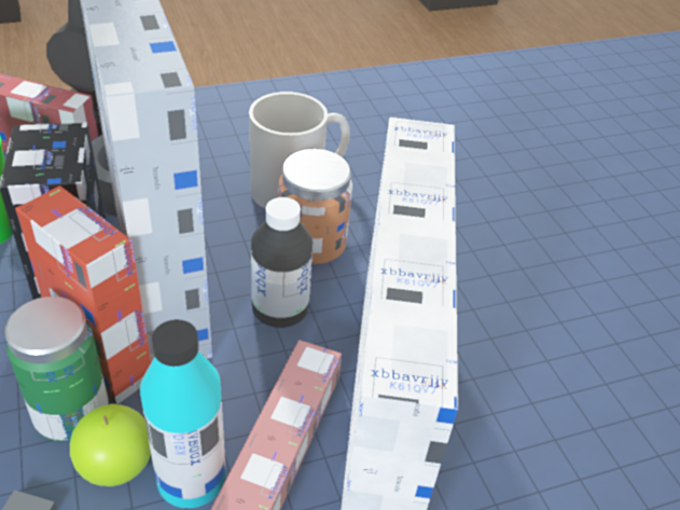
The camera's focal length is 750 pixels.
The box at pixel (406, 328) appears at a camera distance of 0.460 m.
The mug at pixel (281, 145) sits 0.793 m from the camera.
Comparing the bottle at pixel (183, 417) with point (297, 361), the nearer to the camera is the bottle at pixel (183, 417).
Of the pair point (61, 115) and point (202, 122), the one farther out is point (202, 122).
